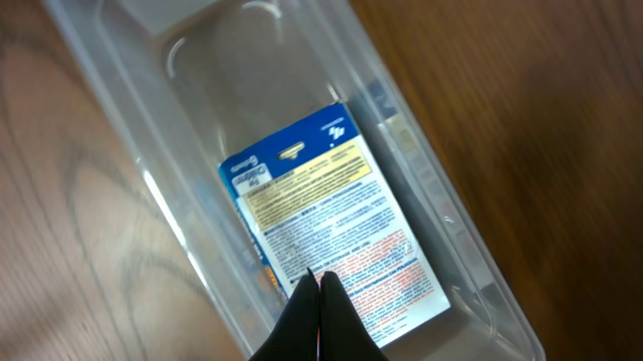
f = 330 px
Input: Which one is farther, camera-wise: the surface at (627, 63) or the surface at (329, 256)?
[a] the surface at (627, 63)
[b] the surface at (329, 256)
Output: a
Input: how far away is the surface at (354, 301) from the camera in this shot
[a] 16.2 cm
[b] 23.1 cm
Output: b
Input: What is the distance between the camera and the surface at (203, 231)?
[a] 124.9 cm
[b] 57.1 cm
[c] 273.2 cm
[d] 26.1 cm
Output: d
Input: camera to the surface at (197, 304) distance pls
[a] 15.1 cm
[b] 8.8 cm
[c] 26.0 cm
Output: c
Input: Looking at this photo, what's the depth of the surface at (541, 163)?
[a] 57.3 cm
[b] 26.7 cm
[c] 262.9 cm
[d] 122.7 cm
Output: b
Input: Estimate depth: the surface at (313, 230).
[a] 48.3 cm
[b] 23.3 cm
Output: b
